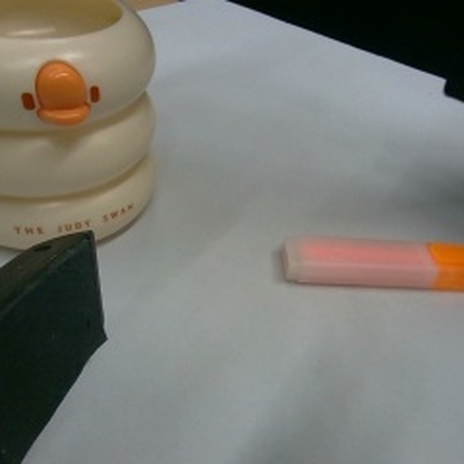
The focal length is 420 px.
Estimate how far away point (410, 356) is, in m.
0.196
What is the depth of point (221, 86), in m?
0.372
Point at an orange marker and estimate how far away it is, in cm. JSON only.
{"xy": [327, 261], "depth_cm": 21.4}
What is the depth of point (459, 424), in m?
0.175
